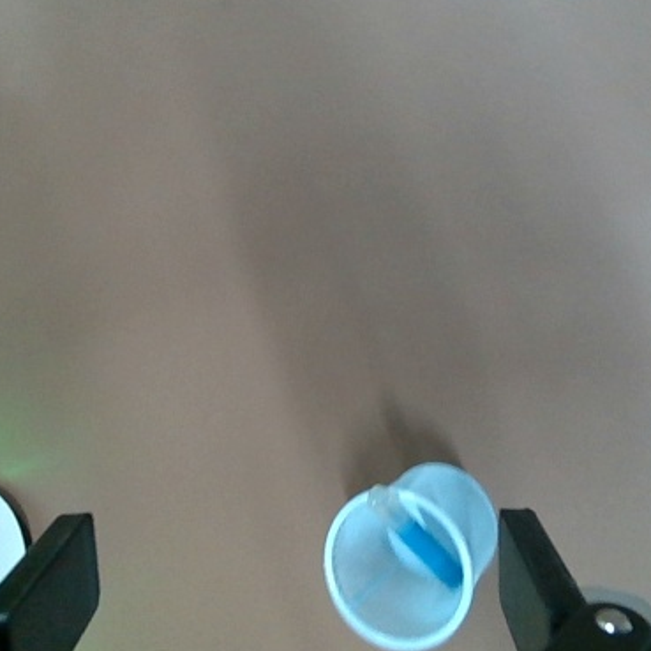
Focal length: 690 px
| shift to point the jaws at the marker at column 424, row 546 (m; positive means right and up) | (0.066, -0.147) |
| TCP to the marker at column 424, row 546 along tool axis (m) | 0.259 |
